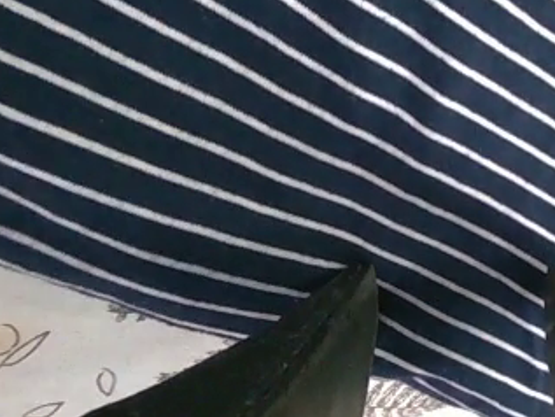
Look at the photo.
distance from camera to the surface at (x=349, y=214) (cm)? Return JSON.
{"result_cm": 13.7}
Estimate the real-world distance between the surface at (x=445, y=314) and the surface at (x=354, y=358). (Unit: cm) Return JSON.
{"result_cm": 3.0}
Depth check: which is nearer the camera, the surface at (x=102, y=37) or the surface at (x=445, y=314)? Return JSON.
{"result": "surface at (x=102, y=37)"}
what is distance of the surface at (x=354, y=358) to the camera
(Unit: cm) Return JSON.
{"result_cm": 13.1}
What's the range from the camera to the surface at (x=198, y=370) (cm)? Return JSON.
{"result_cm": 9.4}
